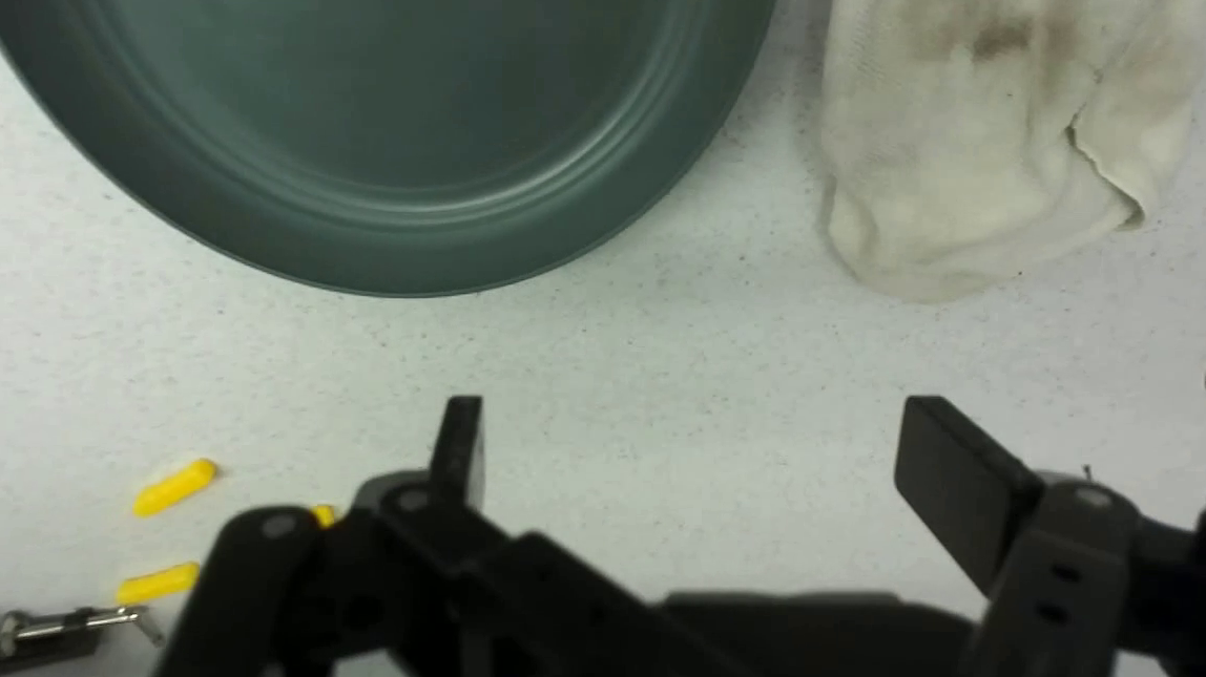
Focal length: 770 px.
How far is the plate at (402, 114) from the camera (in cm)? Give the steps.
True size ≈ 23.3 cm
Edge pixels: (56, 119), (723, 119)
Apparent size = 723 - 56 = 667 px
Distance from the camera = focal length * true size / apparent size = 770 * 23.3 / 667 = 26.9 cm
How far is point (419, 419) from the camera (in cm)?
41.2
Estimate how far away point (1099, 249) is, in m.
0.363
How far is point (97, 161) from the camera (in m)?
0.271
